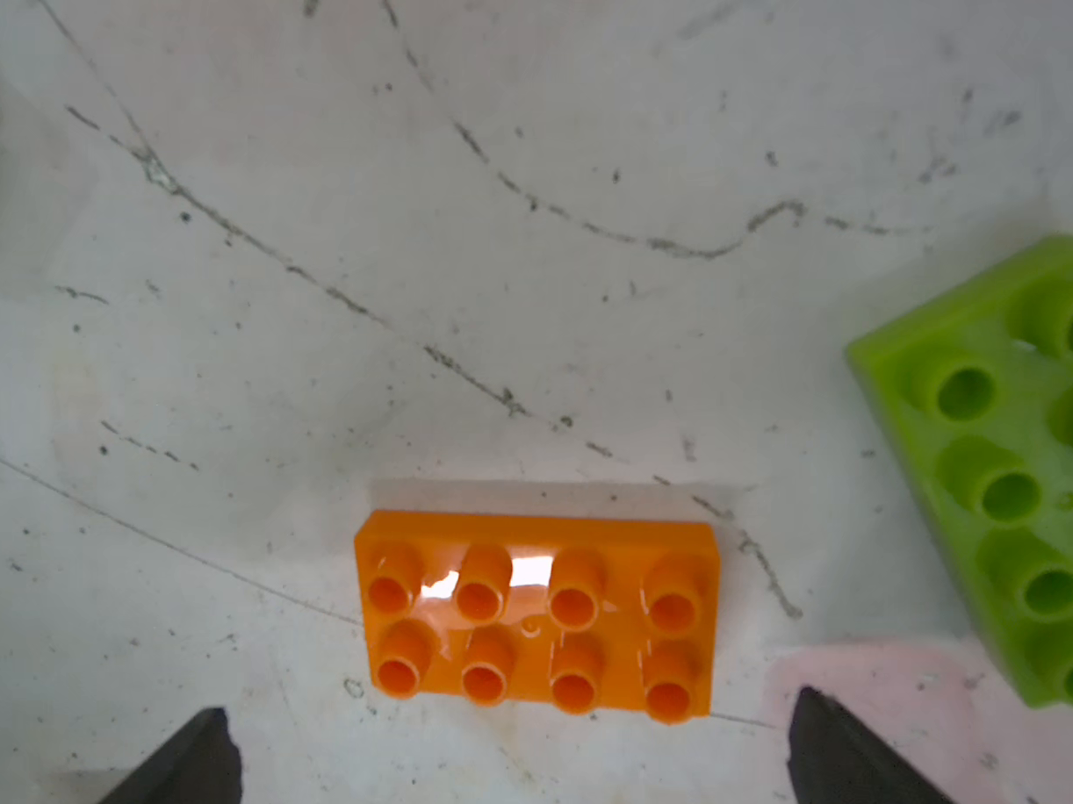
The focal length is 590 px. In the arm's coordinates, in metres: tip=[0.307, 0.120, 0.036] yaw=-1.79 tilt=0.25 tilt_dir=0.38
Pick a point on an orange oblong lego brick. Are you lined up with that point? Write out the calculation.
Orange oblong lego brick: at (567, 612)
Spot straight below the gripper: (525, 674)
Error right in the image ≈ 0.008 m
Error up in the image ≈ 0.015 m
Image right, in the arm's axes = (cos(yaw), sin(yaw)) = (cos(-1.79), sin(-1.79)) = (-0.217, -0.976)
Image up, in the arm's axes = (-sin(yaw), cos(yaw)) = (0.976, -0.217)
Move = error right * image right + error up * image up = 0.008 * (-0.217, -0.976) + 0.015 * (0.976, -0.217) = (0.013, -0.011) m
New position = tip + move = (0.307, 0.120) + (0.013, -0.011) = (0.320, 0.109) m
Length of the move = sqrt(0.013^2 + (-0.011)^2) = 0.017 m
Lined up (within 0.02 m)? 0.017 < 0.02, so yes
